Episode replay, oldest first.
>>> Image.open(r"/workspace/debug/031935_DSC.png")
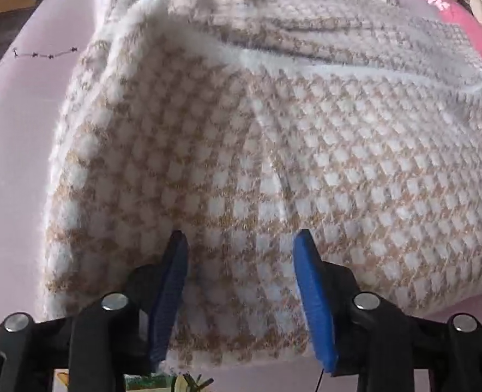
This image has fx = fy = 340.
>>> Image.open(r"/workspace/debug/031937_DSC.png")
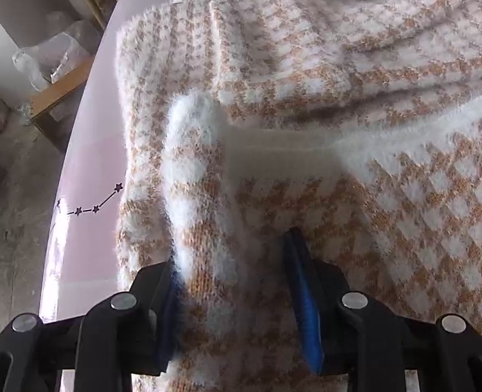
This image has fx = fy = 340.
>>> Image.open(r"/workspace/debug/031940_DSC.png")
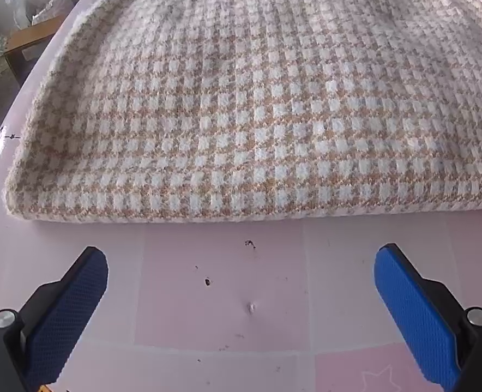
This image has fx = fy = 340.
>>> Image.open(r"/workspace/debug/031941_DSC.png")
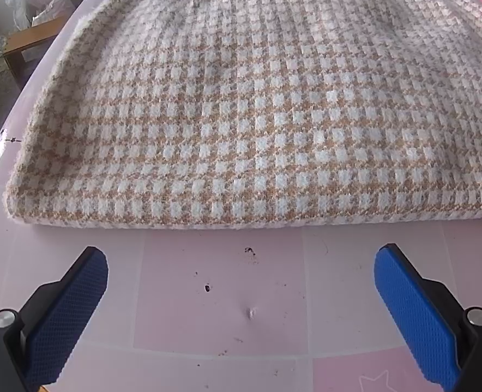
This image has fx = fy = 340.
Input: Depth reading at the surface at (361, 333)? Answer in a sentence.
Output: The camera is separated from the surface at (361, 333) by 16.5 centimeters.
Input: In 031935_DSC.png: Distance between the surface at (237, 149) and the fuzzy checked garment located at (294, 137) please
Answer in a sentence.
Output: distance from the surface at (237, 149) to the fuzzy checked garment located at (294, 137) is roughly 3.4 centimeters
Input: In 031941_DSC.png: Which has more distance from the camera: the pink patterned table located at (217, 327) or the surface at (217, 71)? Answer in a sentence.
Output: Between the pink patterned table located at (217, 327) and the surface at (217, 71), the one that lies farther from the camera is the surface at (217, 71).
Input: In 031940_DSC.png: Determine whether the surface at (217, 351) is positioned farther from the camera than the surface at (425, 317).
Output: yes
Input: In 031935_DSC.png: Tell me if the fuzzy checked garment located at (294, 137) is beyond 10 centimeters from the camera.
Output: yes
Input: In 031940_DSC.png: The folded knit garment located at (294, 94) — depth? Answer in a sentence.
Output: The distance between the lens and the folded knit garment located at (294, 94) is 18.8 centimeters.
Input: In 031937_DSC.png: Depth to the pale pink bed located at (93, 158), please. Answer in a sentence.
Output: The distance from the camera to the pale pink bed located at (93, 158) is 20.0 centimeters.
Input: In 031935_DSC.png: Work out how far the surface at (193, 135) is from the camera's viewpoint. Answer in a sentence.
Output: From where the picture was taken, the surface at (193, 135) is about 15.9 centimeters away.
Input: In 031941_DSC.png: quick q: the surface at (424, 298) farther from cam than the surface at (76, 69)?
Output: no
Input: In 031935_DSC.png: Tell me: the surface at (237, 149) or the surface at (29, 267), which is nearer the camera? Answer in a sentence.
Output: In the depth comparison of the surface at (237, 149) and the surface at (29, 267), the closer one is the surface at (29, 267).
